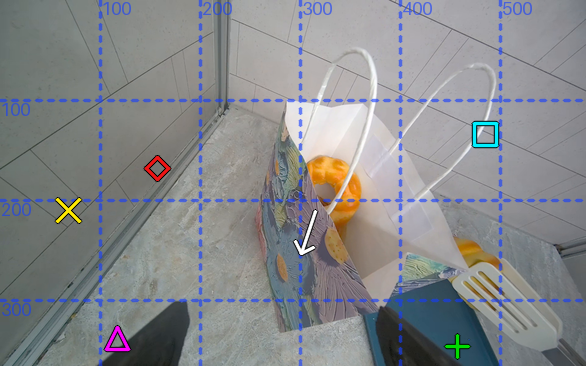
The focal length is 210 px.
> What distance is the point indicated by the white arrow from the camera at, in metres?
0.222 meters
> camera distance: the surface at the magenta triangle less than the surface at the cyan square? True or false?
true
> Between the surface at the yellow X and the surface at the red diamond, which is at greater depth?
the surface at the red diamond
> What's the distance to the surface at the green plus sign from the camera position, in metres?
0.394 meters
